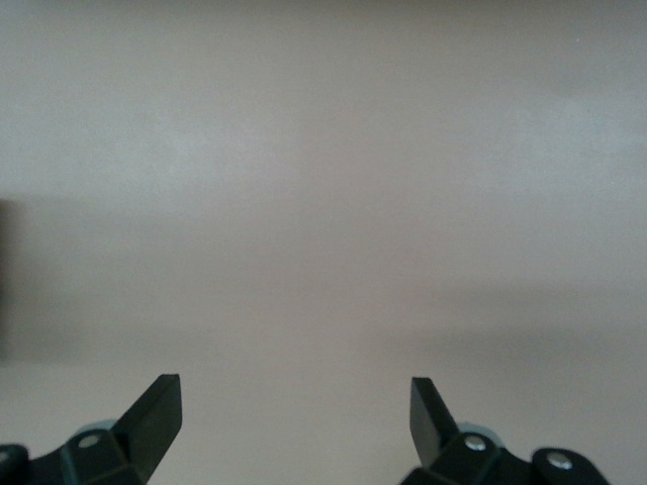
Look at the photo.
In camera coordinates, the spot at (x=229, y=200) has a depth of 21.7 inches.
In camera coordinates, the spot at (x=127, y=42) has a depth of 21.2 inches.
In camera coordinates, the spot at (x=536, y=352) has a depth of 21.7 inches.
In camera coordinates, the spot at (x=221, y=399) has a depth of 22.8 inches.
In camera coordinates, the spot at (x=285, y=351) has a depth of 22.4 inches.
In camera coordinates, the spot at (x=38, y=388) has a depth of 23.3 inches.
